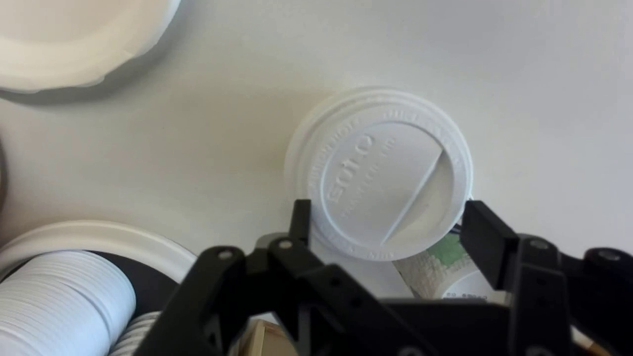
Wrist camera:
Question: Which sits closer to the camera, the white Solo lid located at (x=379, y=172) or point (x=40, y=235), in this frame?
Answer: That would be the white Solo lid located at (x=379, y=172).

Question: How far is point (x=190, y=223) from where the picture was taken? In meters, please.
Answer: Around 0.312 m.

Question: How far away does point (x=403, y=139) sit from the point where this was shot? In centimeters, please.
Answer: Depth: 16.2 cm.

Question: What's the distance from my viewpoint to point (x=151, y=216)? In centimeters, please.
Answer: Roughly 30.8 cm from the viewpoint.

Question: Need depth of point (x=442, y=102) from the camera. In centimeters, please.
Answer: Approximately 28.5 cm.

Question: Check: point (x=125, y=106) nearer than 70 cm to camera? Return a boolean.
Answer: True

